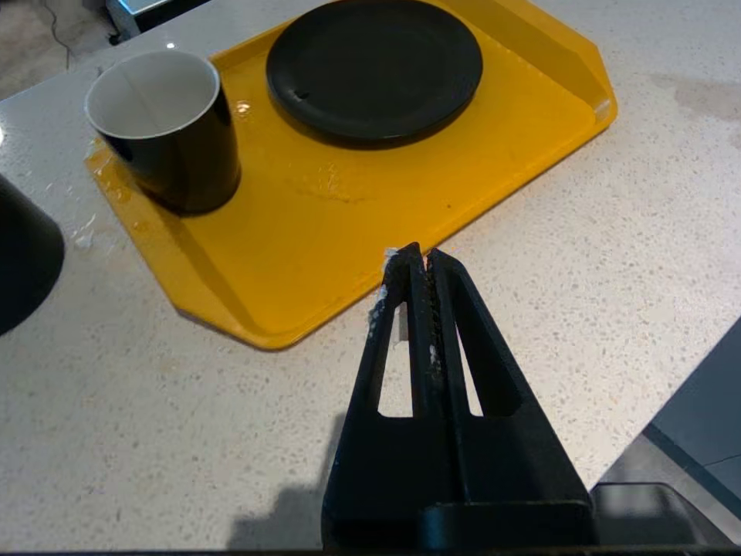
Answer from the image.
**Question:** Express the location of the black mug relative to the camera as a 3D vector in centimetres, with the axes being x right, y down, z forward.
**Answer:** (-16.8, -13.8, 37.7)

